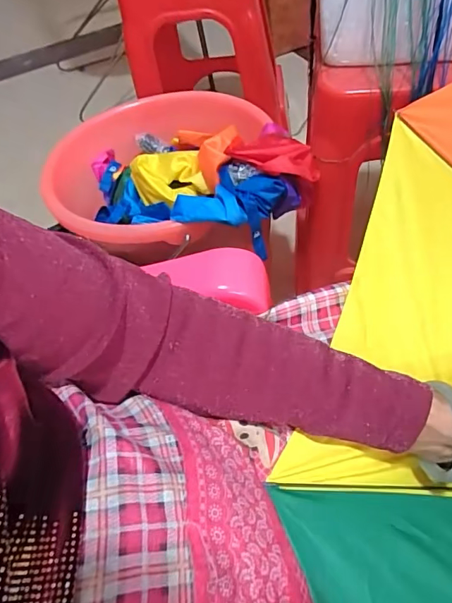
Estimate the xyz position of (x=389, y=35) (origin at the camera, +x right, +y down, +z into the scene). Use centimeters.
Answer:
(20.8, -33.6, 52.0)

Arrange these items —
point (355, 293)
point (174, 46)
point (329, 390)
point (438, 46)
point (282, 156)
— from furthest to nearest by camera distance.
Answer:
1. point (174, 46)
2. point (282, 156)
3. point (438, 46)
4. point (355, 293)
5. point (329, 390)

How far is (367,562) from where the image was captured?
306mm

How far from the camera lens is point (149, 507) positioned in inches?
10.06

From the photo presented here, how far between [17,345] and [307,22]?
1.55 meters

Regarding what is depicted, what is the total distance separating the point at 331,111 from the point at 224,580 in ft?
1.88

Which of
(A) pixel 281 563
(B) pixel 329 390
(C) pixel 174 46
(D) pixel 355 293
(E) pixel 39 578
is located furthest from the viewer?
(C) pixel 174 46

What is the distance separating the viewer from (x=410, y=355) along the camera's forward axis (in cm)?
37.5

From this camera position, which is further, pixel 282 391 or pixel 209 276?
pixel 209 276

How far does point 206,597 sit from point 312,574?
0.09m

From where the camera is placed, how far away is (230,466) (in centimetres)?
30.6

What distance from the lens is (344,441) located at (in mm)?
351

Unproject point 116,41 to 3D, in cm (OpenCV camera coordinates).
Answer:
(-39.0, -99.0, 171.4)

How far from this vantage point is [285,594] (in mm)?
271

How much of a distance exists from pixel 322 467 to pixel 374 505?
0.04m

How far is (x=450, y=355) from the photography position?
1.224ft

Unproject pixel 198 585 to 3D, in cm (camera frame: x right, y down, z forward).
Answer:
(-1.0, 13.7, 23.9)

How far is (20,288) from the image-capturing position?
25.6 cm

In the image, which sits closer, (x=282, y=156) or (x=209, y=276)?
(x=209, y=276)

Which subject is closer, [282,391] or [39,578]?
[39,578]

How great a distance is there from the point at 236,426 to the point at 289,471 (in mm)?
51

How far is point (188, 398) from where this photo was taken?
32.9 cm

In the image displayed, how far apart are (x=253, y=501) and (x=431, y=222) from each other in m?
0.30
